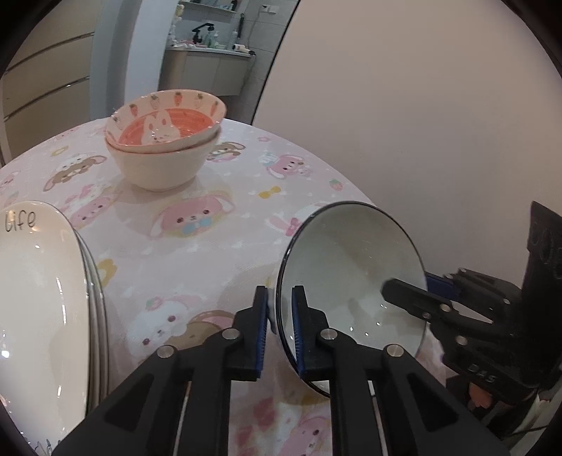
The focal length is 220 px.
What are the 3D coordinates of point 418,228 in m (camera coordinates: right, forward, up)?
(0.326, 0.437, 0.018)

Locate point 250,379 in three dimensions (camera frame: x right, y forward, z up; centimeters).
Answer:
(-1.1, 6.6, -5.2)

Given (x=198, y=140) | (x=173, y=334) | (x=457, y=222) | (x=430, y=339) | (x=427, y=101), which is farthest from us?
(x=457, y=222)

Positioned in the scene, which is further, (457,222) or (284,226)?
(457,222)

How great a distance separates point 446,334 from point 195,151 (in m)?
0.225

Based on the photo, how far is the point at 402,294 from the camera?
128mm

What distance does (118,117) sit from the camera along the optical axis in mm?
150

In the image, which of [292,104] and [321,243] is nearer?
[321,243]

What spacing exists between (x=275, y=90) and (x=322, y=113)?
14.2 centimetres

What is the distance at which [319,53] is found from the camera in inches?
13.68

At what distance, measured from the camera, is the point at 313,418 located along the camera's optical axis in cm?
10.8

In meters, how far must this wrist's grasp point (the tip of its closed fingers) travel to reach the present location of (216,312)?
0.050

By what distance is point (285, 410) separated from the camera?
109 millimetres

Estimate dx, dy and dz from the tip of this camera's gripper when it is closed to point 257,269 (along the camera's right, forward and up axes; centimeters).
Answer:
(-1.9, 4.8, 0.8)

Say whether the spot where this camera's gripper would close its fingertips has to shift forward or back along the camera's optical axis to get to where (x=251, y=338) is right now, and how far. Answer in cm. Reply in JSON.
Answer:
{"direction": "back", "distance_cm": 5.1}

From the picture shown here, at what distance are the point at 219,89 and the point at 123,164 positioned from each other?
1.743m

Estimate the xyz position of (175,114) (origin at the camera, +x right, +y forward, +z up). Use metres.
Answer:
(-0.126, 0.207, 0.147)

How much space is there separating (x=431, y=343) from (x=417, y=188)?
1.121 ft

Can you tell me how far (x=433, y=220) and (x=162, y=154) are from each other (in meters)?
0.515

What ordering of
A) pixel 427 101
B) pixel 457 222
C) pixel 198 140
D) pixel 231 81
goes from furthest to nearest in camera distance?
pixel 231 81 > pixel 457 222 > pixel 427 101 > pixel 198 140

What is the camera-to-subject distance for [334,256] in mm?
140

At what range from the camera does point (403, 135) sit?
0.359m

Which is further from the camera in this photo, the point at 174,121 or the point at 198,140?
the point at 174,121

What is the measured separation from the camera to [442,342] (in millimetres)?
91

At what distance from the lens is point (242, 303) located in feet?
0.503

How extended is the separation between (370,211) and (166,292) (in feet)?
0.502

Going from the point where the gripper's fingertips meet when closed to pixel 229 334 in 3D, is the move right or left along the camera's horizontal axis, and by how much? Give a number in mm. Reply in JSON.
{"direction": "left", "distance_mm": 20}
